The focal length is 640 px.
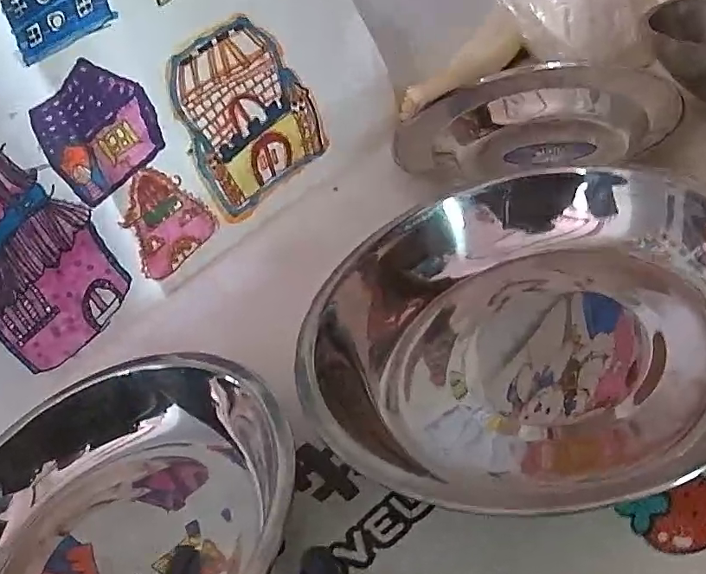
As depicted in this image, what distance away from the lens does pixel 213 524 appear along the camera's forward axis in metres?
0.179

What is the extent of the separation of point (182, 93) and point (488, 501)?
26.7 centimetres

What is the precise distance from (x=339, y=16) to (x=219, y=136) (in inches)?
4.34

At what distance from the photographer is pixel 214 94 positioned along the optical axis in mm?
335

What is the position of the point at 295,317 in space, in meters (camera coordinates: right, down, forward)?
(-0.025, 0.013, 0.282)

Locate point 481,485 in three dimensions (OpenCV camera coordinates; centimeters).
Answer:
(3.4, 5.0, 15.8)

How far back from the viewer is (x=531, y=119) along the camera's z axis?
366 mm

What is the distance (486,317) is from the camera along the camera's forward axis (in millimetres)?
230

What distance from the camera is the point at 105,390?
21.7 centimetres

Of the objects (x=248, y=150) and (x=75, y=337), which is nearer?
(x=75, y=337)

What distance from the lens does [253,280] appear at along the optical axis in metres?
0.319

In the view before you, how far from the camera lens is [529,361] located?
0.680 feet

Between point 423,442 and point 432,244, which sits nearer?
point 423,442

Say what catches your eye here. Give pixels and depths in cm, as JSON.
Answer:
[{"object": "flat steel plate", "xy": [536, 125], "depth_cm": 35.6}]

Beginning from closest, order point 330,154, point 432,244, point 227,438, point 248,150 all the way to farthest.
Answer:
point 227,438
point 432,244
point 248,150
point 330,154

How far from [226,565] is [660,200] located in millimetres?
189

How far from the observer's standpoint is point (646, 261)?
0.681 feet

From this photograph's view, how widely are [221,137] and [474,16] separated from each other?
0.218 m
